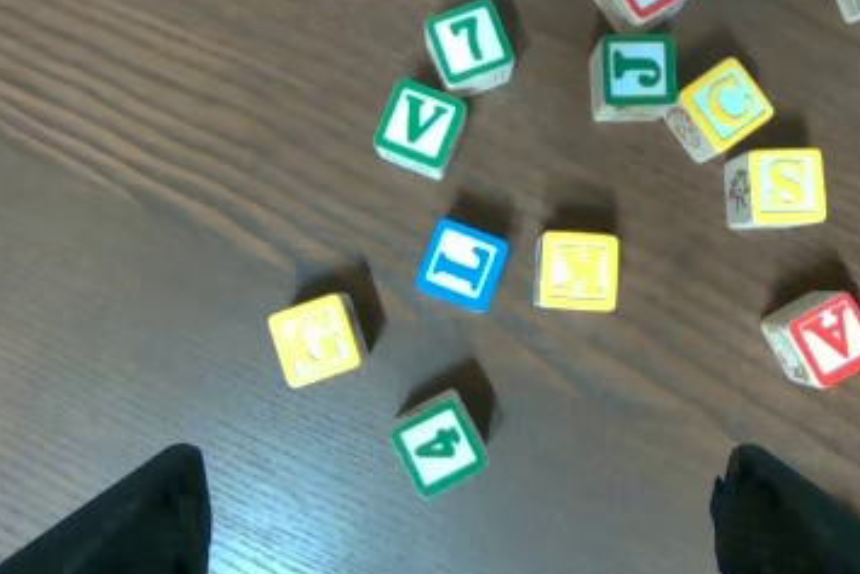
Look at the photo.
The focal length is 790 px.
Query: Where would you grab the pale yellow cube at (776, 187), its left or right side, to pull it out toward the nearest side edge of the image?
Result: right
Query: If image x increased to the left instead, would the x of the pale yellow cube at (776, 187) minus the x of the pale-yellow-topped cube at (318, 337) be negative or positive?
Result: negative
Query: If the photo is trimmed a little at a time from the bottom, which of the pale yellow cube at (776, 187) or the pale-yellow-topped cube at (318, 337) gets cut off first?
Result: the pale-yellow-topped cube
